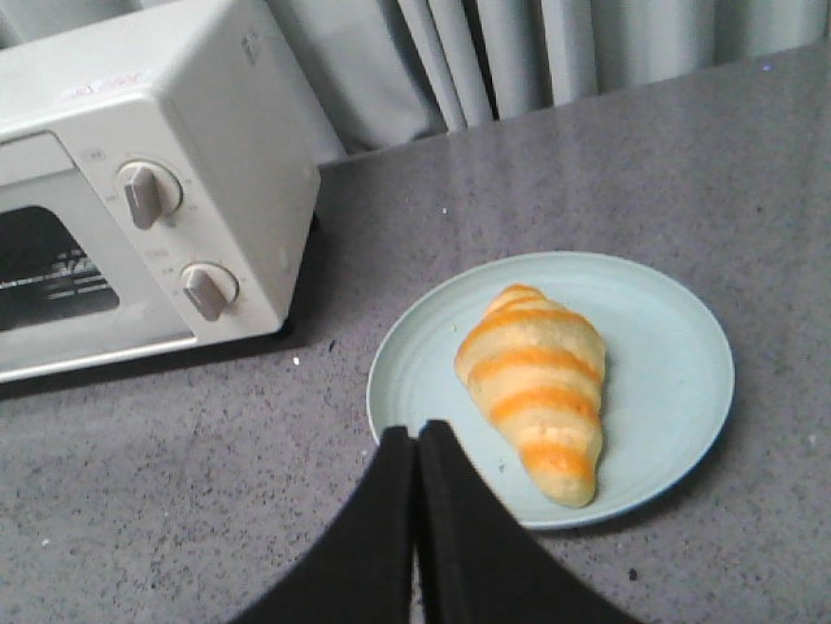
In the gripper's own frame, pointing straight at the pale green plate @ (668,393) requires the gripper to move down.
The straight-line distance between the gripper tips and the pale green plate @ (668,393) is 27 centimeters.
